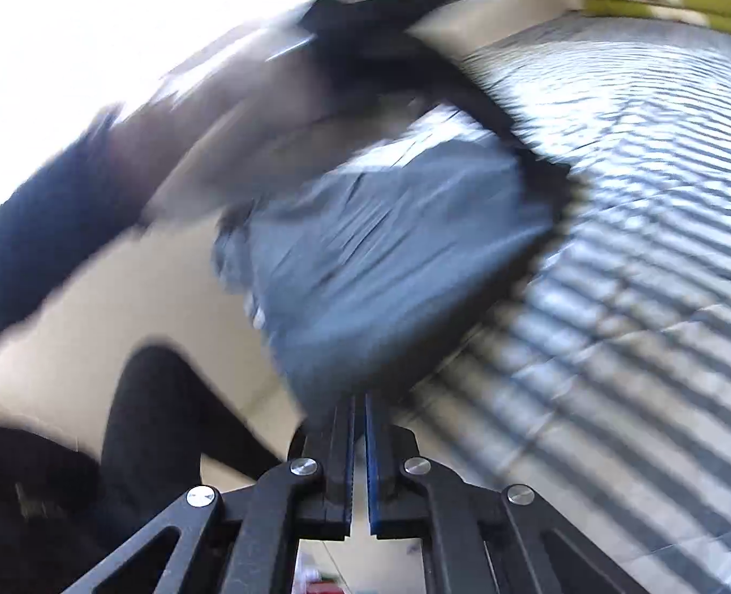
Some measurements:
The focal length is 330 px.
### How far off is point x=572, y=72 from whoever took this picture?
Looks like 15.2 inches.

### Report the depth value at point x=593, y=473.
It's 3.9 inches away.

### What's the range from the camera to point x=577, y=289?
It's about 6.5 inches away.

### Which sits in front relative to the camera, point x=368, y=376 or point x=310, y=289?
Point x=368, y=376 sits closer.

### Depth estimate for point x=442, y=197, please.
Approximately 10.5 inches.

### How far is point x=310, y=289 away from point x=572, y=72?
Around 22.4 inches.

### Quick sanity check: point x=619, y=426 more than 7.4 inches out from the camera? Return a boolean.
False

